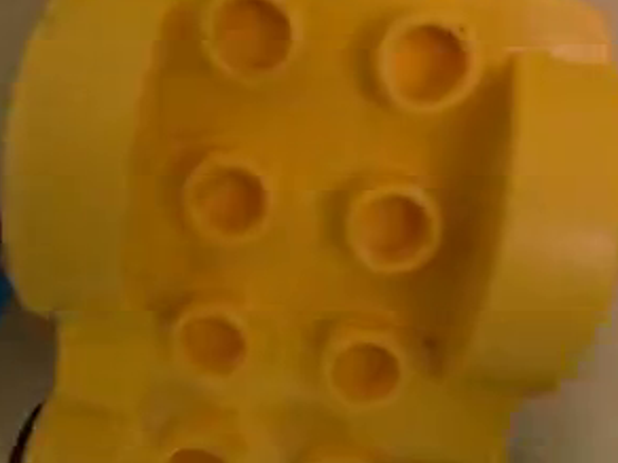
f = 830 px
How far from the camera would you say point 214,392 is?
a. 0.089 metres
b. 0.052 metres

a

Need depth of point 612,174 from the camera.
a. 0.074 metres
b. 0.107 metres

a

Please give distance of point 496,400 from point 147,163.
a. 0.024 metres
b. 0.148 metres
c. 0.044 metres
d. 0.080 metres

c

